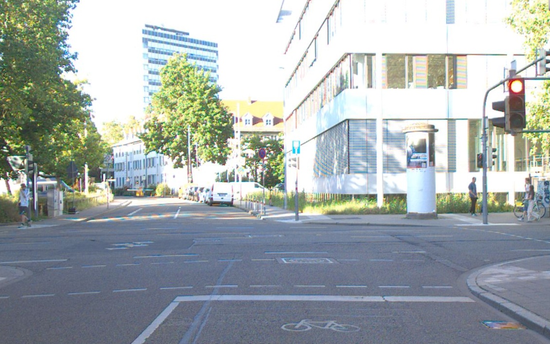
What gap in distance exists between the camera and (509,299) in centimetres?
1077

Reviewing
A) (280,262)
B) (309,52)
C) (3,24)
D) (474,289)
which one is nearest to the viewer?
(474,289)

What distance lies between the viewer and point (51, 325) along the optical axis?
957 centimetres

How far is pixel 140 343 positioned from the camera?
8048 millimetres

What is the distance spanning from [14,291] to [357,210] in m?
29.0

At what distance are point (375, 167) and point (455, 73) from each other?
24.2ft

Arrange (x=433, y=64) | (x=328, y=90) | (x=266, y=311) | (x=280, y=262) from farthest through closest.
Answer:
(x=328, y=90)
(x=433, y=64)
(x=280, y=262)
(x=266, y=311)

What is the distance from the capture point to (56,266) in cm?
1715

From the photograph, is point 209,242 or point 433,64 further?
point 433,64

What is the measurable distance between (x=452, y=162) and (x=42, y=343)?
4114 cm

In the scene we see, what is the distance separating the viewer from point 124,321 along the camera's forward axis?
958 centimetres

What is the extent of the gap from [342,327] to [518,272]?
6.21 metres

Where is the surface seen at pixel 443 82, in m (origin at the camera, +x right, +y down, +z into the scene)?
(10.93, -5.55, 50.83)

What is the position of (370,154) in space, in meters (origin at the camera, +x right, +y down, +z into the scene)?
(5.74, -0.98, 47.05)

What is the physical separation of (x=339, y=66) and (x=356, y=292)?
131 ft

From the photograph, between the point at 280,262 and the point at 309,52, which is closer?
the point at 280,262

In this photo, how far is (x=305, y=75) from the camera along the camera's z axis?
72.0m

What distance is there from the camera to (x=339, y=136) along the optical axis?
5079 centimetres

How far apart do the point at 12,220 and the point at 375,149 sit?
20704 millimetres

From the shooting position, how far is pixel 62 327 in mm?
9435

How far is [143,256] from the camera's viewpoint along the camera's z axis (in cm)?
1840

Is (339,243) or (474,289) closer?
(474,289)

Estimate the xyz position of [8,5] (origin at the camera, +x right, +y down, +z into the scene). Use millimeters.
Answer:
(-10806, -6433, 33036)
